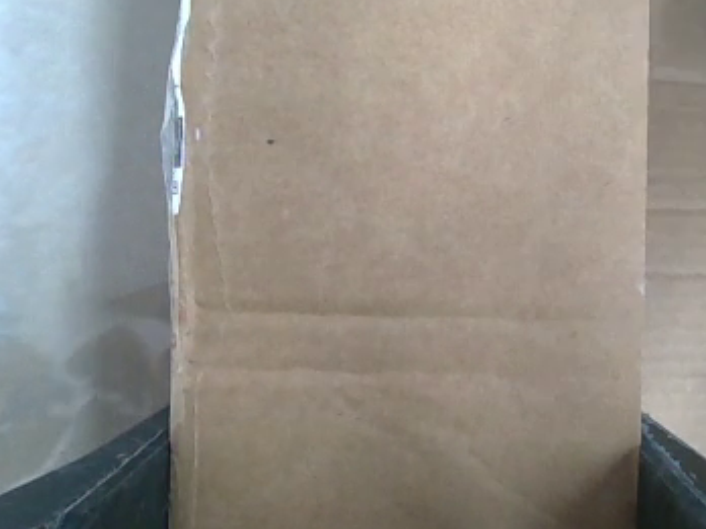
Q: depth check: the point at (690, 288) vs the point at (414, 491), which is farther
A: The point at (690, 288)
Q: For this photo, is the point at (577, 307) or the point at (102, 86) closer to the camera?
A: The point at (577, 307)
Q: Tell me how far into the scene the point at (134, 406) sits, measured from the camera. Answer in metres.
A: 0.182 m
